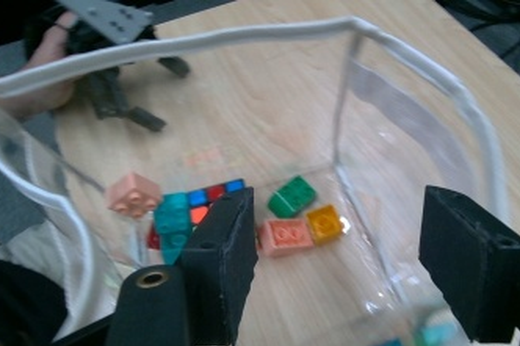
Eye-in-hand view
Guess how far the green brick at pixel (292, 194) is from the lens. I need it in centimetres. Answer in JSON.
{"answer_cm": 36.4}
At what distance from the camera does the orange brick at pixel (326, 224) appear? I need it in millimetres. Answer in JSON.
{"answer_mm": 350}
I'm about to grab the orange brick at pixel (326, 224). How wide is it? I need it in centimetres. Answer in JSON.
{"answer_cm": 3.2}
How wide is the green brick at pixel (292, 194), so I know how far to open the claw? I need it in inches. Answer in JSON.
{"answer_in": 1.9}
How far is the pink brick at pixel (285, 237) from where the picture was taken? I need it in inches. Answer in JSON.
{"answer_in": 13.4}
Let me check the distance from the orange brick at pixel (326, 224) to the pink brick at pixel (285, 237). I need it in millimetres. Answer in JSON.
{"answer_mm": 44}
